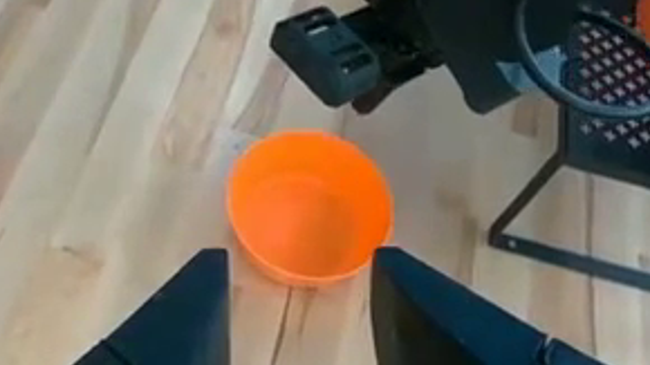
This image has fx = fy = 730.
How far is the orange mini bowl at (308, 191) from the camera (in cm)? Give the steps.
Real span ≈ 11.7 cm
Opposite edges: (274, 134), (345, 276)
Span in pixels = √((345 − 274)² + (276 − 134)²) = 159 px
Distance = focal length × real span ÷ span in pixels = 730 × 11.7 ÷ 159 = 53.7 cm
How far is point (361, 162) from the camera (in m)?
0.544
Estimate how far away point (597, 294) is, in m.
0.558
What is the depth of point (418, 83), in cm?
64.6
